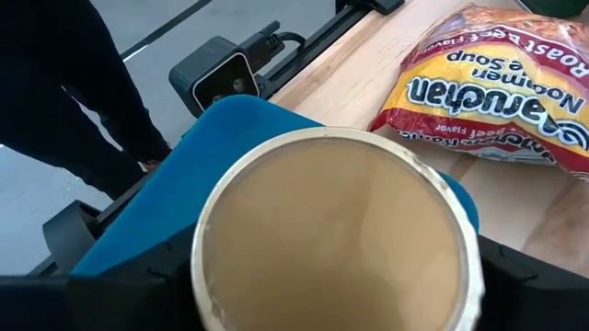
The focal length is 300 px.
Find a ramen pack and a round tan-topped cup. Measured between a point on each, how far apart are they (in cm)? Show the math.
Ramen pack: at (488, 99), depth ≈ 14.5 cm
Round tan-topped cup: at (336, 248), depth ≈ 7.5 cm
Difference in the image plane ≈ 10.0 cm
Depth difference = 14.5 − 7.5 = 7.0 cm
Total distance = √(difference in the image plane² + depth difference²) = √(10.0² + 7.0²) = 12.2 cm
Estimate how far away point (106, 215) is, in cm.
20.2
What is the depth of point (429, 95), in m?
0.162
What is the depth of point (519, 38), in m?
0.162
